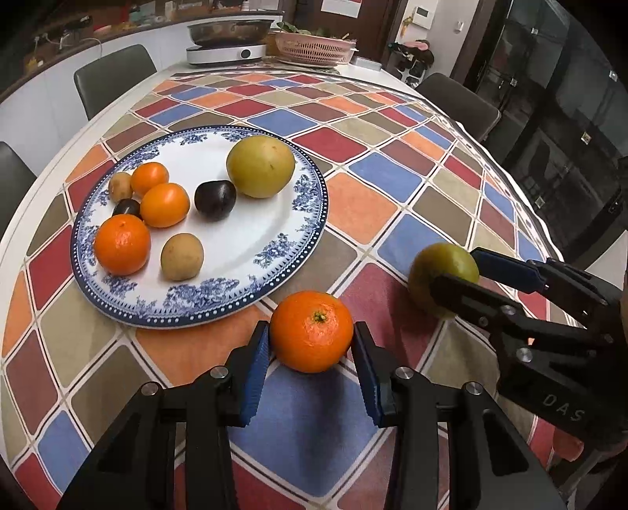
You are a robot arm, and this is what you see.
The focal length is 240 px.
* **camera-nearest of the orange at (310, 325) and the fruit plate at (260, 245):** orange
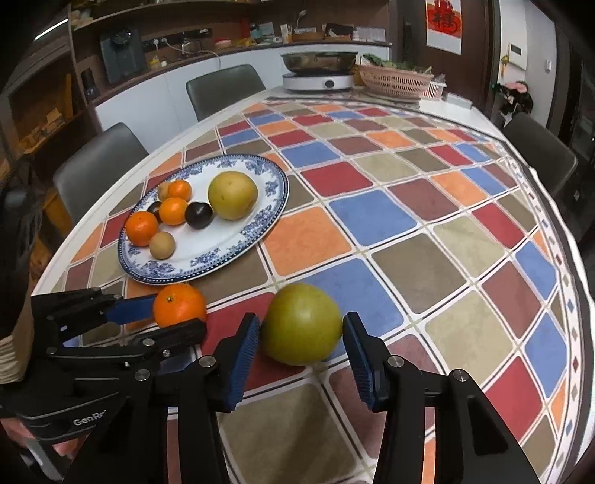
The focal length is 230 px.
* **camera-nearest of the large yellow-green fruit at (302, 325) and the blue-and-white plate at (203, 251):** large yellow-green fruit
